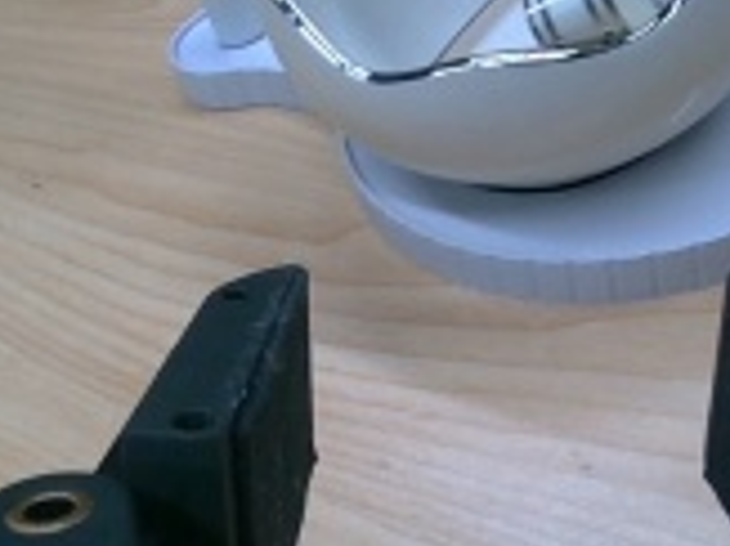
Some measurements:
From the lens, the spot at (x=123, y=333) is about 0.288 m away.
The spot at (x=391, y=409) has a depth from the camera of 0.239 m.
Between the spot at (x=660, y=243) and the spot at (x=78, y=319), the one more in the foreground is the spot at (x=660, y=243).
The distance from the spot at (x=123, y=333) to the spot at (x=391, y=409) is 0.093 m.
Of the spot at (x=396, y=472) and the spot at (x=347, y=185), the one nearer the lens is the spot at (x=396, y=472).
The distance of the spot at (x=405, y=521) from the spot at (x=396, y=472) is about 0.014 m.
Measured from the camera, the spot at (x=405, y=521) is 0.215 m away.
